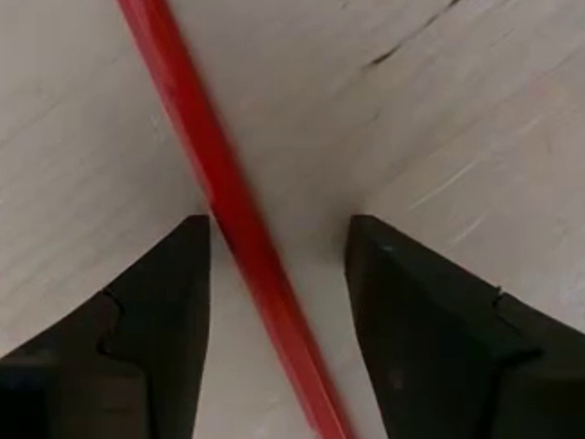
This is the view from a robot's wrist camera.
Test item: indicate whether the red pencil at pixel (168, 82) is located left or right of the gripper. left
